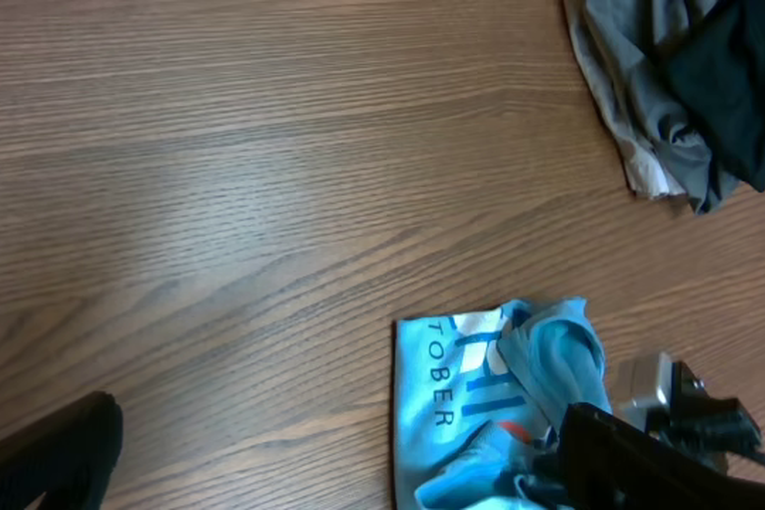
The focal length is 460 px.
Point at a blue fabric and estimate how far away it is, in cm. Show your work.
Position in the image: (497, 366)
Opposite edges: (393, 407), (606, 401)
Size in the image = sqrt((606 - 393)^2 + (407 - 401)^2) = 213 px
Physical size ≈ 16.8 cm
Depth = focal length * physical size / size in the image = 460 * 16.8 / 213 = 36.3 cm
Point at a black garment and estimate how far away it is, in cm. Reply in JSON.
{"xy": [730, 68], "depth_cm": 36.6}
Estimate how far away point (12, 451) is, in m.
0.067
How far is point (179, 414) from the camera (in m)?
0.301
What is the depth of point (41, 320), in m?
0.274
